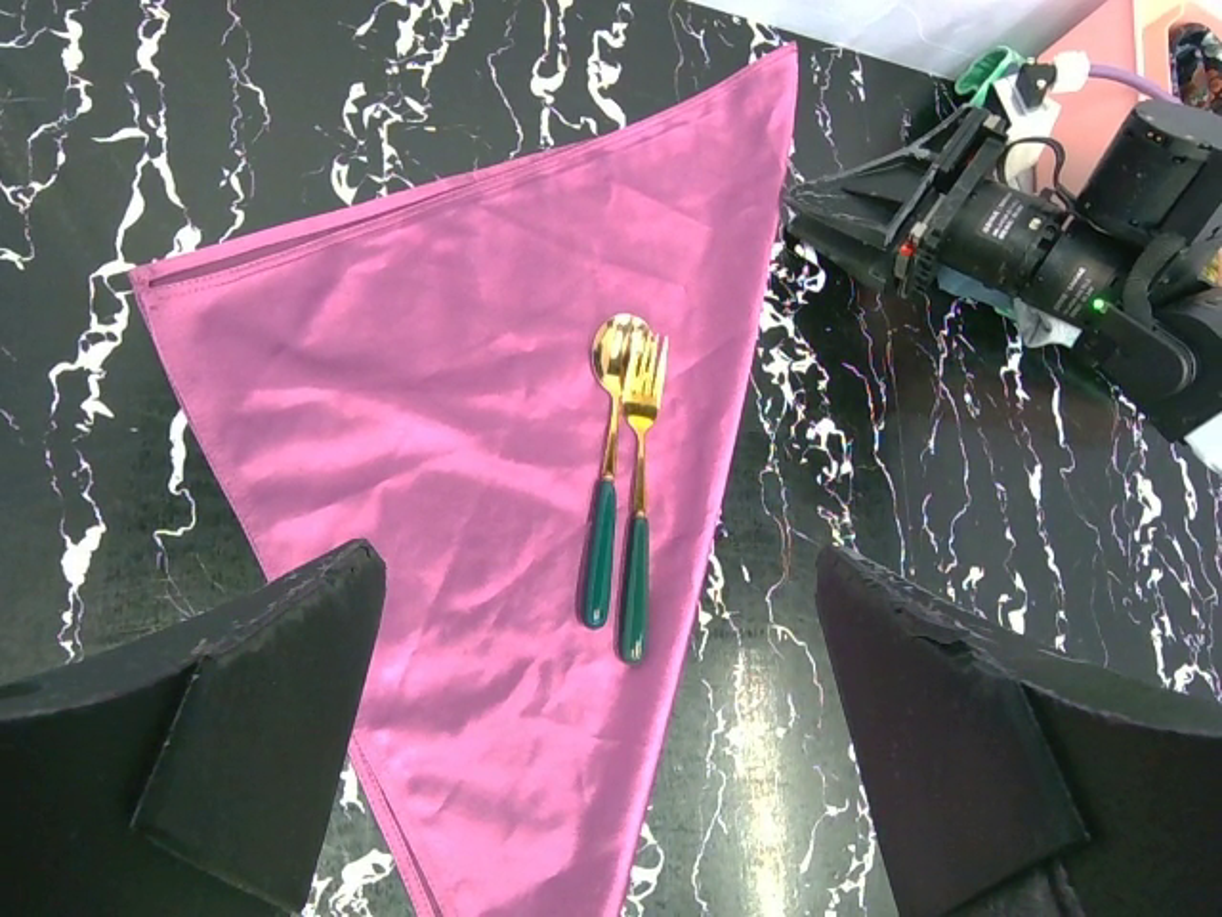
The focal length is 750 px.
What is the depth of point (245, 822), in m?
0.09
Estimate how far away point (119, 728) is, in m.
0.07
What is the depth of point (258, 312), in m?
0.38
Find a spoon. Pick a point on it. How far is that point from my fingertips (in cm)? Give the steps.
Where the fingertips would meet: pixel (604, 562), depth ≈ 14.9 cm
Spoon: pixel (621, 329), depth ≈ 45.0 cm
Ahead = object depth - fingertip depth = 45.0 - 14.9 = 30.1 cm
Right of the fingertips ≈ 0.7 cm
Down from the fingertips ≈ -10.1 cm
Straight-line distance = sqrt(ahead^2 + right^2 + down^2) = sqrt(30.1^2 + 0.7^2 + (-10.1)^2) = 31.8 cm
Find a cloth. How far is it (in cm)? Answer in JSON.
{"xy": [379, 358], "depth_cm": 40.1}
